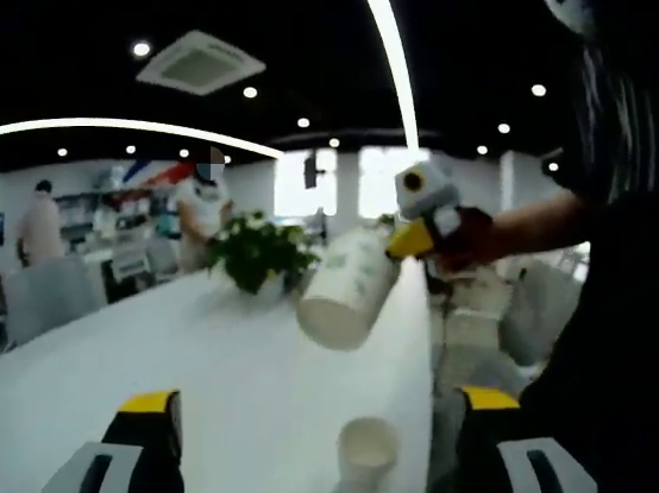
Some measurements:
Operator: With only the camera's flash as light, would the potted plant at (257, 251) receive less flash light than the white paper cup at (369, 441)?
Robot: Yes
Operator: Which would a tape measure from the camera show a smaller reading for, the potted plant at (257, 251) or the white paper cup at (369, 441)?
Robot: The white paper cup
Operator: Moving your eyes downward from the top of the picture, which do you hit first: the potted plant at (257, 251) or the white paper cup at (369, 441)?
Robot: The potted plant
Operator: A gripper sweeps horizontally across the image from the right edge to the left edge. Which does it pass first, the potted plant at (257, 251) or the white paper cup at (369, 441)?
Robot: The white paper cup
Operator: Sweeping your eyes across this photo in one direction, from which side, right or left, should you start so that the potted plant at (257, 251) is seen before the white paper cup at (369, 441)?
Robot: Left
